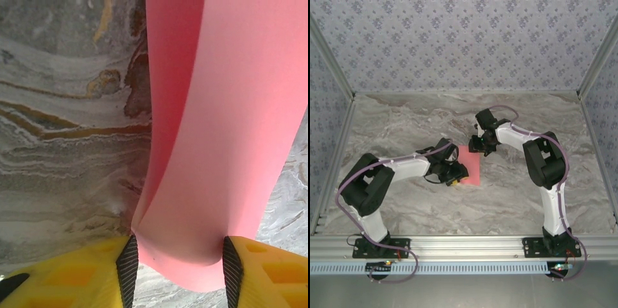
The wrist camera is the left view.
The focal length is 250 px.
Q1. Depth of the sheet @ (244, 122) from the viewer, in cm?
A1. Around 9.6 centimeters.

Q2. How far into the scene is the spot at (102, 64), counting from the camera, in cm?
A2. Its depth is about 6.7 centimeters.

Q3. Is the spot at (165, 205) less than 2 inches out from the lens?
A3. no

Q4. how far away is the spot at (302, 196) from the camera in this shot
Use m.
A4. Roughly 0.158 meters from the viewpoint.

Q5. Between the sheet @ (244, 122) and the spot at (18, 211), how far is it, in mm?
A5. I get 82 millimeters.

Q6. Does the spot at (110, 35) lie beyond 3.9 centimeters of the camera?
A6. yes

